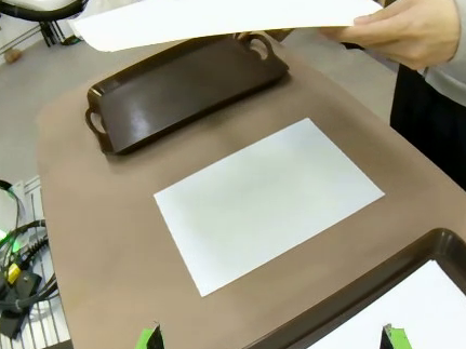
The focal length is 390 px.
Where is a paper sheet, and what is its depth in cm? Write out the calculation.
Location: (277, 192)
Endpoints: (177, 246), (344, 155)
Span in pixels = √((344 - 177)² + (246 - 155)²) = 190 px
Actual span ≈ 29.1 cm
Distance = focal length × actual span / span in pixels = 390 × 29.1 / 190 = 59.7 cm
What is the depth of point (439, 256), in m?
0.472
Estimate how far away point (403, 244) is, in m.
0.499
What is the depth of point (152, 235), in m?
0.569
